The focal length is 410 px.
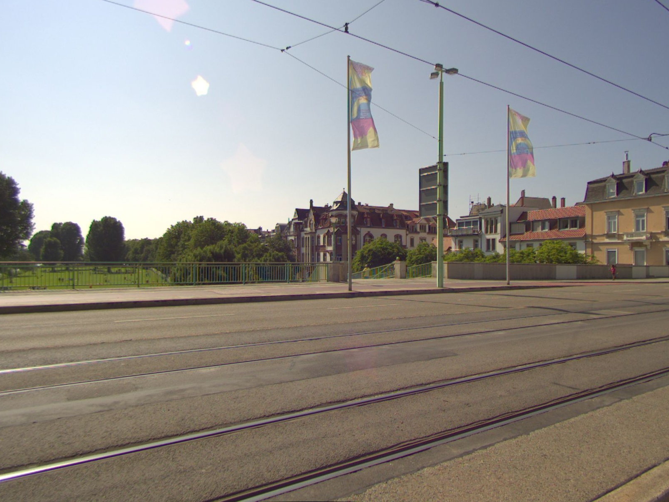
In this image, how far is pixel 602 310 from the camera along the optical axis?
460 inches

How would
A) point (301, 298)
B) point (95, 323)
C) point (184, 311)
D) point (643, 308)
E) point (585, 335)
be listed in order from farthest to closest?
point (301, 298)
point (643, 308)
point (184, 311)
point (95, 323)
point (585, 335)

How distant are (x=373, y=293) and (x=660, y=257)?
40968mm

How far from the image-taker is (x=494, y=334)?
303 inches

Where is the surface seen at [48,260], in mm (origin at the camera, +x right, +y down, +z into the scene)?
(-11348, 363, 15837)

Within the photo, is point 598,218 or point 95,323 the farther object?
point 598,218

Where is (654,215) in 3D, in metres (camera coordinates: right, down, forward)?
(32.86, -3.55, 44.00)

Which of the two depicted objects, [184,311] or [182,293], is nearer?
[184,311]

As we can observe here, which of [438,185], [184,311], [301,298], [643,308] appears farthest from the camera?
[438,185]

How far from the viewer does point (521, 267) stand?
1233 inches

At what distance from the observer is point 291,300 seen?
14.2 metres

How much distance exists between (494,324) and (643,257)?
1817 inches

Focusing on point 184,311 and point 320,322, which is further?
point 184,311

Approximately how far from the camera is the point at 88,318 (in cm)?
942

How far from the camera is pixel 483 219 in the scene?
64505 millimetres

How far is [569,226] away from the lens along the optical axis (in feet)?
173

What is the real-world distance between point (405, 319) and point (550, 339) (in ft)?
9.34

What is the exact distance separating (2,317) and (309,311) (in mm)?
7541

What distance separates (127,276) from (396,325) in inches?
526

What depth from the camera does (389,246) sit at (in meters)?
69.1

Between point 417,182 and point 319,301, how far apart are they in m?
11.4

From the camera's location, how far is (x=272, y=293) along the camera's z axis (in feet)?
50.5

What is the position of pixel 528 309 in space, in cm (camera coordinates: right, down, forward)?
(529, 153, 1152)
